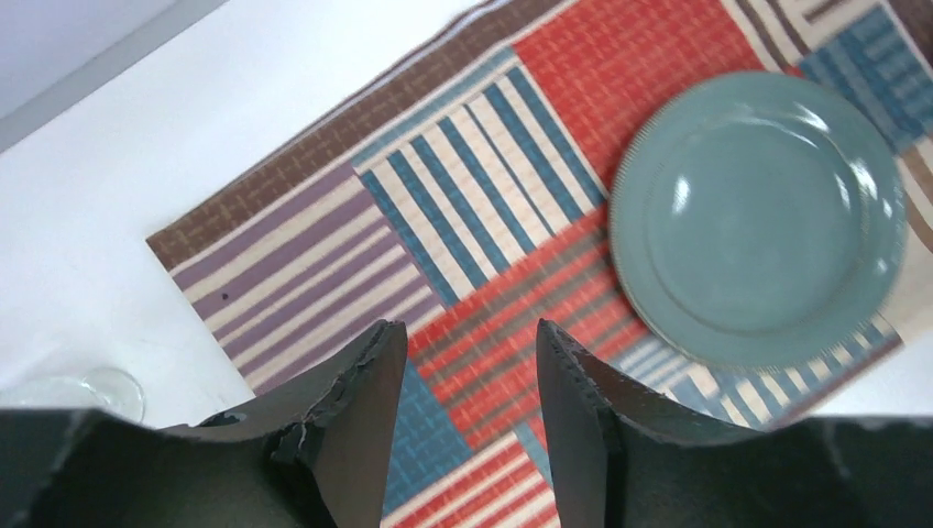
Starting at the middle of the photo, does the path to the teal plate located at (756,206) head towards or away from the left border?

away from

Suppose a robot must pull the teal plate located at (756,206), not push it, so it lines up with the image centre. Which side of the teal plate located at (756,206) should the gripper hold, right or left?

left

